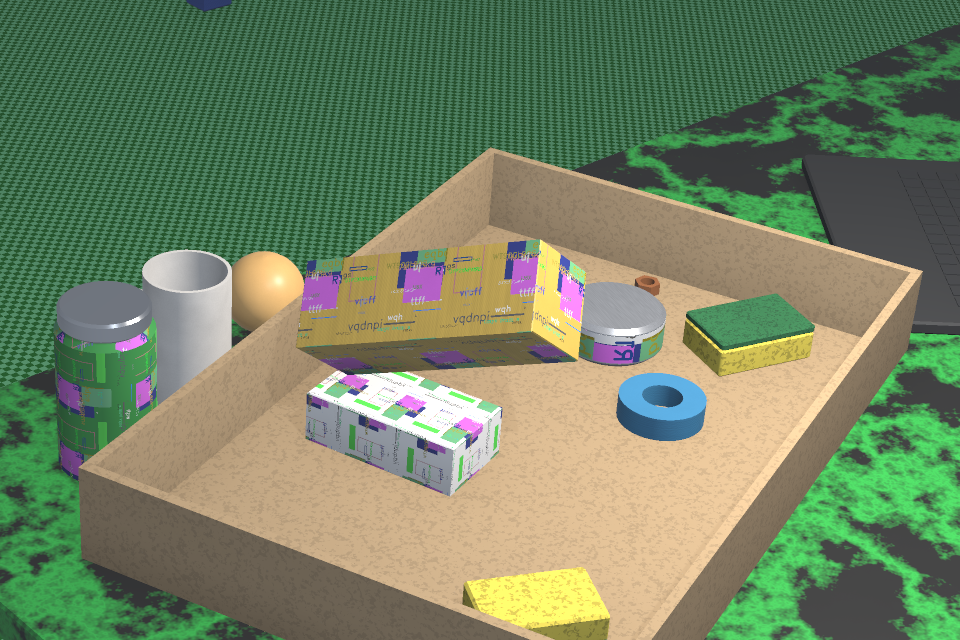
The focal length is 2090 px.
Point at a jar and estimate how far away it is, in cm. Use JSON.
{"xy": [102, 367], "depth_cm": 144.7}
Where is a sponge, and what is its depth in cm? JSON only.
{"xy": [748, 334], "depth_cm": 168.8}
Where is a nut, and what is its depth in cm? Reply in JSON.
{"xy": [648, 284], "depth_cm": 180.5}
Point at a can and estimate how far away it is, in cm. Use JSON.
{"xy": [620, 324], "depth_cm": 168.0}
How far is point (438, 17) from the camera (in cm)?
396.0
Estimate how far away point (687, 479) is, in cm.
155.8
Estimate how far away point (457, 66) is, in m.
3.765
